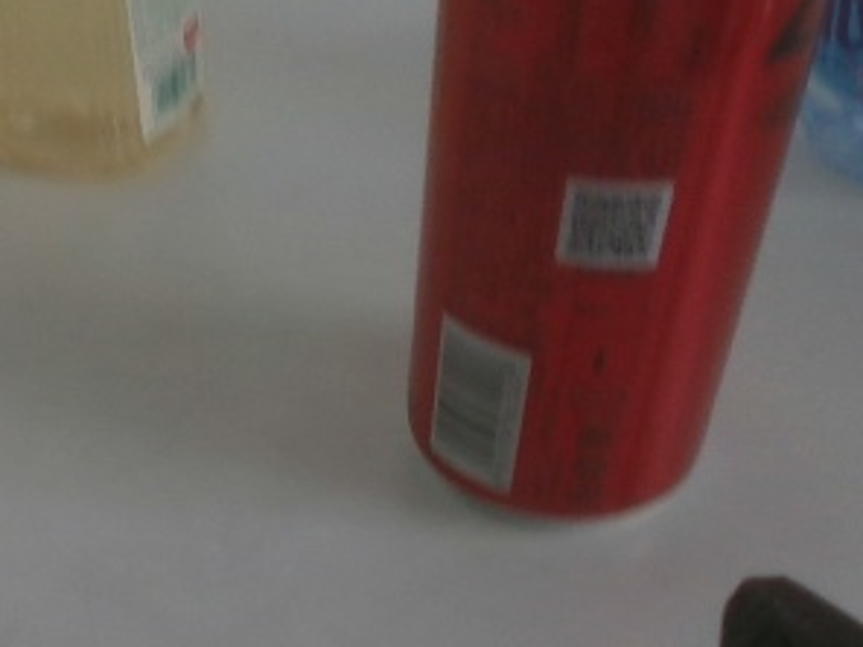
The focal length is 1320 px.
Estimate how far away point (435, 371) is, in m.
0.232
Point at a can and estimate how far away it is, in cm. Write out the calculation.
Position in the image: (610, 179)
Endpoints: (429, 154), (777, 180)
Apparent size = √((777 - 429)² + (180 - 154)²) = 349 px
Actual size ≈ 5.3 cm
Distance = focal length × actual size / apparent size = 1320 × 5.3 / 349 = 20.0 cm
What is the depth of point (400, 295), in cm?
30.5
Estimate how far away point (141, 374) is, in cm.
28.3
